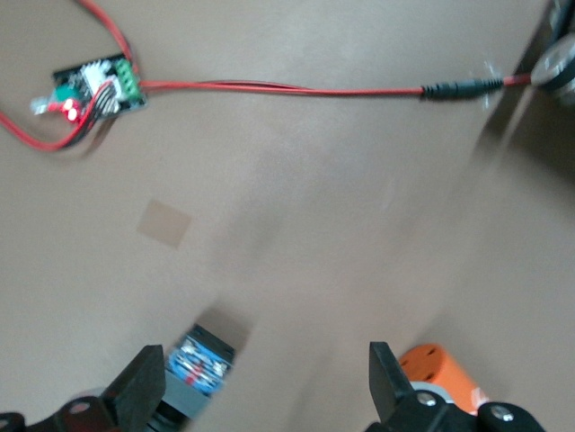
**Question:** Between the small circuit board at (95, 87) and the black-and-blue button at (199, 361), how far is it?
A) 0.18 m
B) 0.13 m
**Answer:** A

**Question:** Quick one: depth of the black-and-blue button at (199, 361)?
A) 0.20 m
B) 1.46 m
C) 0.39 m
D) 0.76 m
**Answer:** A

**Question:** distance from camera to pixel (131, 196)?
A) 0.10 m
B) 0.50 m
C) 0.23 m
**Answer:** C

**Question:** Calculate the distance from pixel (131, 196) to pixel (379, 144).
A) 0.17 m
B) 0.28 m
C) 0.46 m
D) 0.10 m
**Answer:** A

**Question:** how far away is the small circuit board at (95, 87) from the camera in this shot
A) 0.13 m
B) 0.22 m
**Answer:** B

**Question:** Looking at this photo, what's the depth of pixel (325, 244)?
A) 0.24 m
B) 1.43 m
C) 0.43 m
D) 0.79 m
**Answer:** A

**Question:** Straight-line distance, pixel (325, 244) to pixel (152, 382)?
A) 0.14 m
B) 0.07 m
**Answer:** A

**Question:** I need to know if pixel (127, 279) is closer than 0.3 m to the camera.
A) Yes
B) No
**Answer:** A

